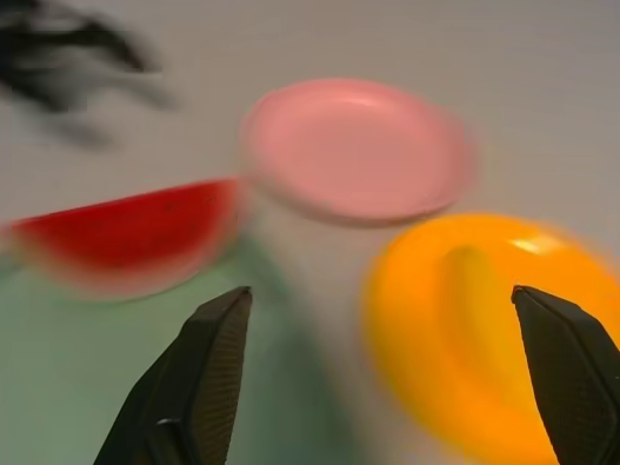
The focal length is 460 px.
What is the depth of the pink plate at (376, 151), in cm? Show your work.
True size: about 18.9 cm
Opposite edges: (242, 138), (469, 160)
Size in pixels = sqrt((469 - 242)^2 + (160 - 138)^2) = 228 px
Distance = focal length * true size / size in pixels = 460 * 18.9 / 228 = 38.1 cm
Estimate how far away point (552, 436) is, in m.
0.10
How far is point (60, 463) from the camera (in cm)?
21.7
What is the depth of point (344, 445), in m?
0.24
